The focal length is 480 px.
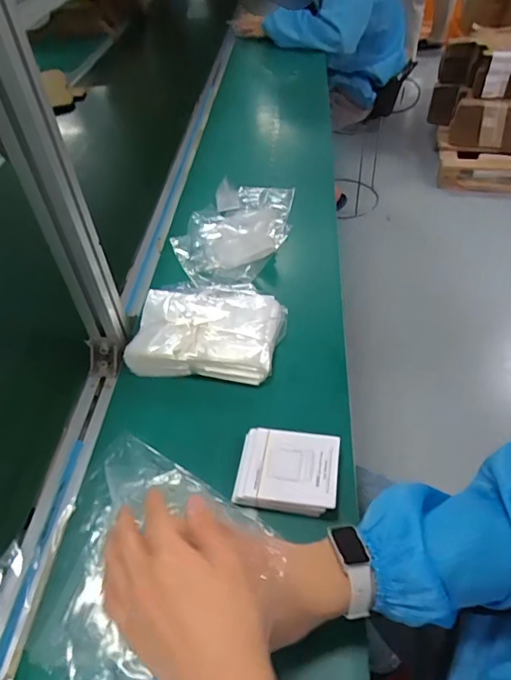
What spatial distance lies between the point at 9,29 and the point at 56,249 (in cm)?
21.1

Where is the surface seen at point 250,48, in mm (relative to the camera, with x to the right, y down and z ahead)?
(-16, -983, 1630)

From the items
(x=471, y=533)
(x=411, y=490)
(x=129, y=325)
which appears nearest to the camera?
(x=471, y=533)

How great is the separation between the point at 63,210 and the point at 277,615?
1.413 ft

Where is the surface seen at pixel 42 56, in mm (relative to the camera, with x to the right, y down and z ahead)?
(-900, -1197, 2044)

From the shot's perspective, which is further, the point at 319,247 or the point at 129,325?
the point at 319,247

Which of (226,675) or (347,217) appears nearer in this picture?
(226,675)

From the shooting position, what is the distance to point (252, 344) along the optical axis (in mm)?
617

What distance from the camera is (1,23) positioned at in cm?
39.1

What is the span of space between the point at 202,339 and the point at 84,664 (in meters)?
0.359

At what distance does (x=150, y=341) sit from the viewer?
2.069 ft

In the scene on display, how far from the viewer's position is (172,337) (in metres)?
0.632

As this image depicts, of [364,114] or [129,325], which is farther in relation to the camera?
[364,114]

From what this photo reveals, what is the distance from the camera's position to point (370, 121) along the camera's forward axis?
2341mm

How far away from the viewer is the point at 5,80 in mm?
414

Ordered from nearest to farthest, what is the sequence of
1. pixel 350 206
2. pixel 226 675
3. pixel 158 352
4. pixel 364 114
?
pixel 226 675, pixel 158 352, pixel 364 114, pixel 350 206

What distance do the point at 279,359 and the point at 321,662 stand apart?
339 mm

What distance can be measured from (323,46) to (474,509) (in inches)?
66.72

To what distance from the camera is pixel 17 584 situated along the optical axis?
18.38 inches

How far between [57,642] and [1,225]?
75.5 cm

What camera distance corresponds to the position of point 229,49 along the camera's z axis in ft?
5.360

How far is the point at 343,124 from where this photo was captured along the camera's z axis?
2.281 meters

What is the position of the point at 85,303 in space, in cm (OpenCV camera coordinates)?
(-21.1, -4.5, 60.1)
